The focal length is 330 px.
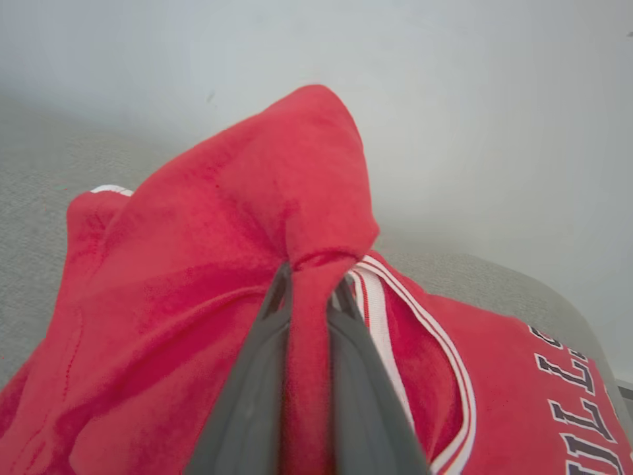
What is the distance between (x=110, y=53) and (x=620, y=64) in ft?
1.809

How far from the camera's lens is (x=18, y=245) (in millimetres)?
197

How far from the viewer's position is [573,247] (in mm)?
442

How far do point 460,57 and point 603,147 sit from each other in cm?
19.4

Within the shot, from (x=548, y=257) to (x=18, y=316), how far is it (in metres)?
0.581

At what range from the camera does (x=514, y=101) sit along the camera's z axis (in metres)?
0.347

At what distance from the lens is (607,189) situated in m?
0.381

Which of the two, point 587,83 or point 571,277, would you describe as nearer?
point 587,83

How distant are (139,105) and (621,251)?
683 mm

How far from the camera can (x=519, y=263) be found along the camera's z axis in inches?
18.95

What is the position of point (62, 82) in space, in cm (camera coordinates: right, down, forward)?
(-33.6, -20.5, 43.7)

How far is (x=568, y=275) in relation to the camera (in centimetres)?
47.8

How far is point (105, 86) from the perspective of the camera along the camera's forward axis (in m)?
0.430

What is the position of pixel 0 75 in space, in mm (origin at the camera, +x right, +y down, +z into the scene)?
(-436, -224, 446)

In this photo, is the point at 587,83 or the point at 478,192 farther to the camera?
the point at 478,192

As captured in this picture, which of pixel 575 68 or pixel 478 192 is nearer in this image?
pixel 575 68

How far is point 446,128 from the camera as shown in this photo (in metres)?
0.380
